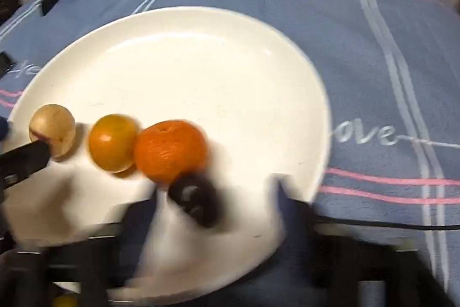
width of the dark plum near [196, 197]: 2.1 cm.
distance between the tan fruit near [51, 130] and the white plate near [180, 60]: 13.0 cm.
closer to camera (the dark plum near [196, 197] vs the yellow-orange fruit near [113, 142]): The dark plum.
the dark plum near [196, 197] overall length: 3.1 cm.
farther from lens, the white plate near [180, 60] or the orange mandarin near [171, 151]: The white plate.
